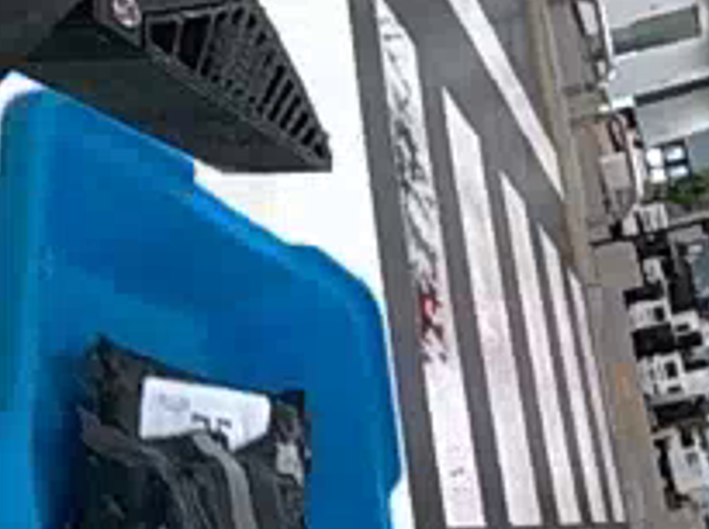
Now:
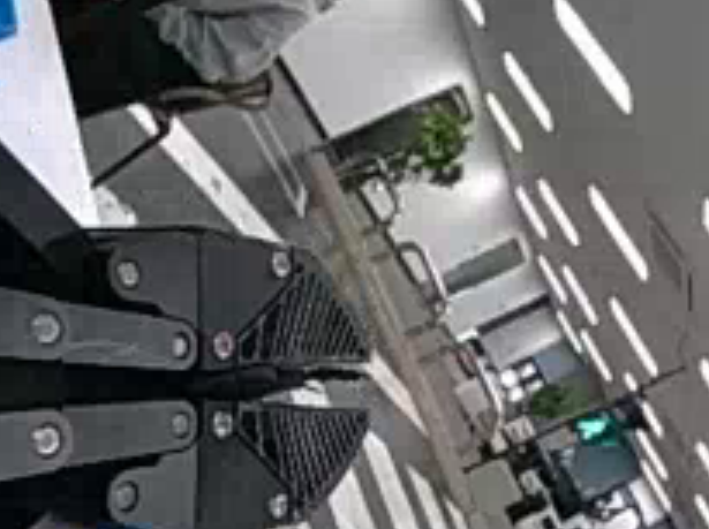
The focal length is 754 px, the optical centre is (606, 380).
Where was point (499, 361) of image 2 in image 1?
[649, 138]
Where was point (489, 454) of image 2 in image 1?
[618, 234]
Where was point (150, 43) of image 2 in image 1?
out of view
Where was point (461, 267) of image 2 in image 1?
[634, 27]
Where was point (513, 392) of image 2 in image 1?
[655, 173]
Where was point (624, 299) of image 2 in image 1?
out of view
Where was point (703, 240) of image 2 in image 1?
out of view
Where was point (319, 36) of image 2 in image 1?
out of view
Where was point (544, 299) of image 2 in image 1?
out of view
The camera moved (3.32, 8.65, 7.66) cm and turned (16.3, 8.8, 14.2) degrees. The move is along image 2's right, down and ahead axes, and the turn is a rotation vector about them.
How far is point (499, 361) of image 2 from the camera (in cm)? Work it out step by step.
Same point in image 1: (649, 138)
Lens distortion: small
With the camera's turn undone = (649, 138) rotated by (-16.3, -8.8, -14.2) degrees = (502, 369)
Parallax in y = 369 - 361 = 8 px, too small to triangulate
Estimated depth ≈ 792.4 cm
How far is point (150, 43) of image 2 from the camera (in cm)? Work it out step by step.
Same point in image 1: out of view, so can't triangulate
Estimated depth ≈ 199.5 cm
